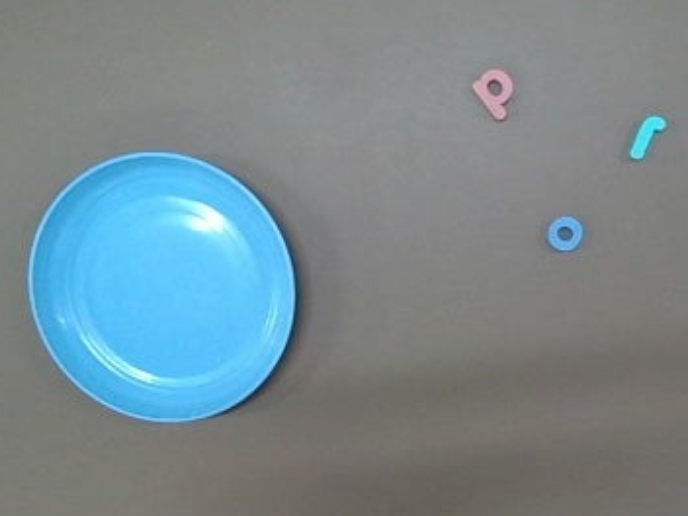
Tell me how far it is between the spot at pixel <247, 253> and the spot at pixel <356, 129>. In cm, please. They're about 12 cm apart.
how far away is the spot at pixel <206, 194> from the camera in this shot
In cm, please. 57 cm, roughly.
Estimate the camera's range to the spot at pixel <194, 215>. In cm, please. It's 58 cm away.
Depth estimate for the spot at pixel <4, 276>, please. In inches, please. Approximately 24 in.
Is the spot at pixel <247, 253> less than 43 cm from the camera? no
